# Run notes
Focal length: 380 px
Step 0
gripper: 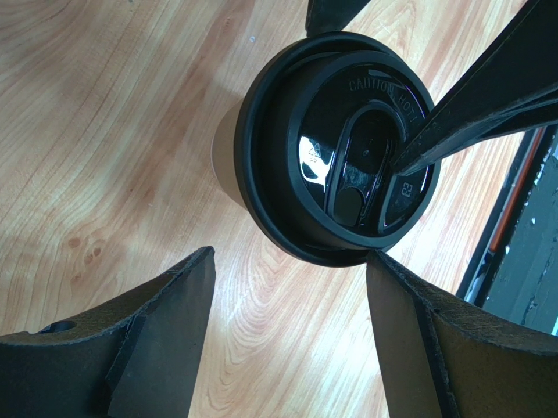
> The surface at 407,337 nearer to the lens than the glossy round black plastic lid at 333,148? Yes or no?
Yes
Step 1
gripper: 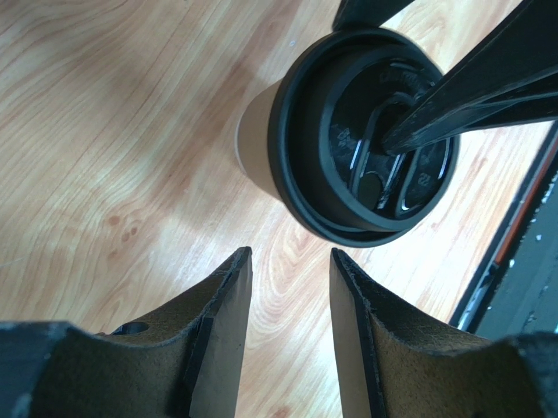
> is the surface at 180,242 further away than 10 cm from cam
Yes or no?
Yes
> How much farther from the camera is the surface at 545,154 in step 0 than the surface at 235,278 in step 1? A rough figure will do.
24 cm
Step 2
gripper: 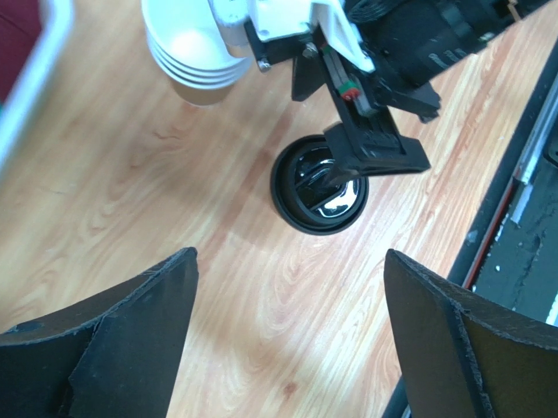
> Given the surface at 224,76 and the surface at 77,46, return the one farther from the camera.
The surface at 77,46
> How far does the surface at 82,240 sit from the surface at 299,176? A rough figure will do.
Around 22 cm
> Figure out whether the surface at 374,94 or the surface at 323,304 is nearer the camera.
The surface at 374,94
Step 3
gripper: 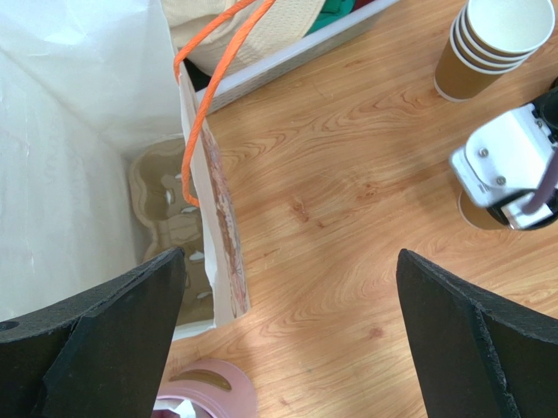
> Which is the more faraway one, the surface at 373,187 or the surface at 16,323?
The surface at 373,187
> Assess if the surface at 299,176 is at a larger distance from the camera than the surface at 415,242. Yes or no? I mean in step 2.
No
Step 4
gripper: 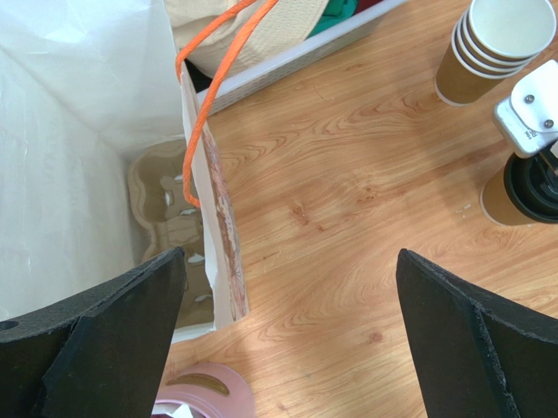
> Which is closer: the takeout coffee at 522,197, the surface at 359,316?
The takeout coffee at 522,197
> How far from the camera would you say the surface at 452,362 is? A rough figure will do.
Around 9 cm
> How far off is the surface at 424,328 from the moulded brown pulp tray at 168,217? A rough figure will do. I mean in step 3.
Around 37 cm
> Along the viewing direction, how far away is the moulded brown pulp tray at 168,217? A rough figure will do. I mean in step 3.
Around 44 cm
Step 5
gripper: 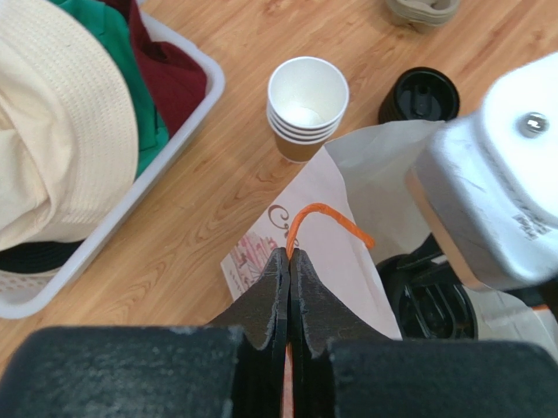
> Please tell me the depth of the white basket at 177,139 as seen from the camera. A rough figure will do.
Around 42 cm
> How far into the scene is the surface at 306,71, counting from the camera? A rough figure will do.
Around 44 cm
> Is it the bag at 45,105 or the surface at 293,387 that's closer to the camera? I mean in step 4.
The bag at 45,105
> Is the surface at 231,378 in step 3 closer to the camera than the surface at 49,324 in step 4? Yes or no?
No
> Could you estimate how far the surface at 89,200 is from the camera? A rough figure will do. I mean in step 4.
Around 34 cm
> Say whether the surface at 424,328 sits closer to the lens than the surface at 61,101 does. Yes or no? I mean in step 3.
Yes
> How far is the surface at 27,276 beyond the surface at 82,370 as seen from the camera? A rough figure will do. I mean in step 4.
Around 16 cm
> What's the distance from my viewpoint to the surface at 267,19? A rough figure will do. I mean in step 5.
Around 59 cm
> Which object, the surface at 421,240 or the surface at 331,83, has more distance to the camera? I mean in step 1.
The surface at 421,240
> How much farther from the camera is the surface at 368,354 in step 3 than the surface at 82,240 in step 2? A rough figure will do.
6 cm
